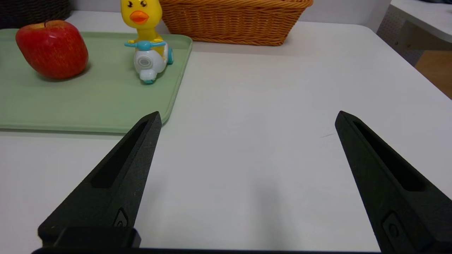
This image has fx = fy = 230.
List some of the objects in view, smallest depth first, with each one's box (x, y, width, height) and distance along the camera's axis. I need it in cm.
1. yellow duck toy: [121, 0, 43, 57], 28.4 cm
2. red apple: [16, 20, 72, 59], 30.0 cm
3. green tray: [0, 29, 192, 104], 30.9 cm
4. brown wicker basket: [160, 0, 153, 46], 40.7 cm

